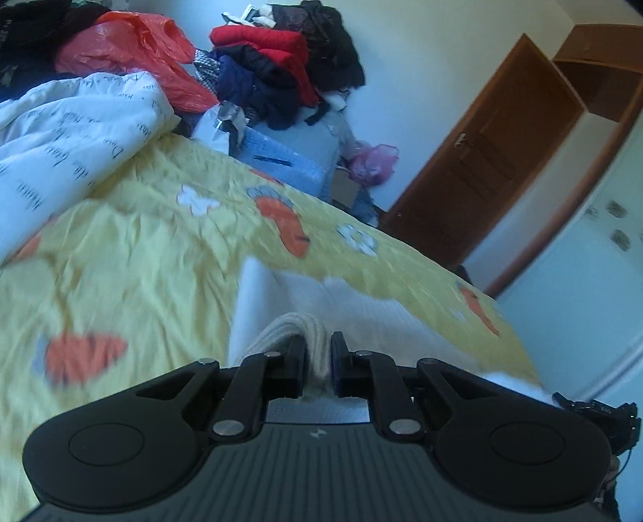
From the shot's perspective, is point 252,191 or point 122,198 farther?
point 252,191

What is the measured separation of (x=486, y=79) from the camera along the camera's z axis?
5.453 feet

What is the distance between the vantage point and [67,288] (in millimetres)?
209

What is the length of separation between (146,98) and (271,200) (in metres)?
0.287

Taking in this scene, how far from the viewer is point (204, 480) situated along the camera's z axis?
42 millimetres

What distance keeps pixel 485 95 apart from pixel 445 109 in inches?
14.08

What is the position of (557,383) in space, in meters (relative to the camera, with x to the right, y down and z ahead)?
(0.990, 0.481, 0.862)

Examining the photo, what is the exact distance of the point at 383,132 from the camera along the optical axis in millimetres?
2023

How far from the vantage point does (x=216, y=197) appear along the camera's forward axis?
1.337 ft

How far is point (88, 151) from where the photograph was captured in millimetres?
260

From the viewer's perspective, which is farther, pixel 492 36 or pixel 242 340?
pixel 492 36

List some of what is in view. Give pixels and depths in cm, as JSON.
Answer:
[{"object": "white knitted garment", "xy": [362, 317], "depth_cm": 39.8}, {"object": "brown door", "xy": [482, 161], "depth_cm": 203.5}, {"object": "white printed duvet", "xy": [72, 141], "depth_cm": 24.8}, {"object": "yellow bedsheet", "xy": [141, 257], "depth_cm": 27.5}]

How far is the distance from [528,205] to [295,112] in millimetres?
2045

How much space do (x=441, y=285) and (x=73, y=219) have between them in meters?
0.713

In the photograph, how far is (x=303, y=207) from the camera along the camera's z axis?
56.9 cm

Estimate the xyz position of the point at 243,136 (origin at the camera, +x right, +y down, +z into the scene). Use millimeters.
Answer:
(-180, -322, 680)

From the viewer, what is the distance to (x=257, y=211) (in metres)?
0.455

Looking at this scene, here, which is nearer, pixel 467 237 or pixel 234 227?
pixel 234 227
